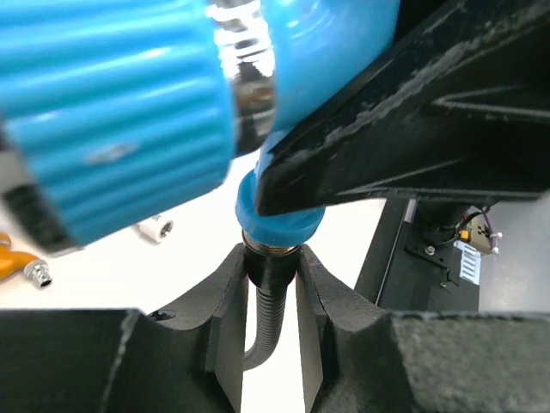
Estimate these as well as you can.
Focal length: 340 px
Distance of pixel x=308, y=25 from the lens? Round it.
~5 cm
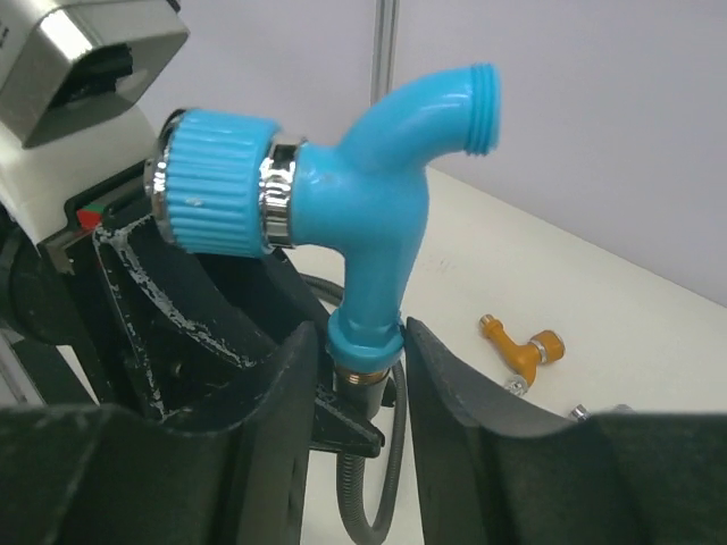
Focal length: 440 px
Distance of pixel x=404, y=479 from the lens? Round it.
~44 cm
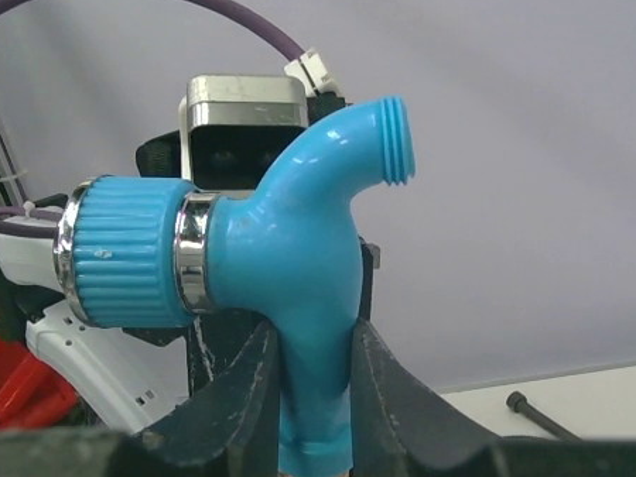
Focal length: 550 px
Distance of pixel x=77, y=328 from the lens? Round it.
~49 cm
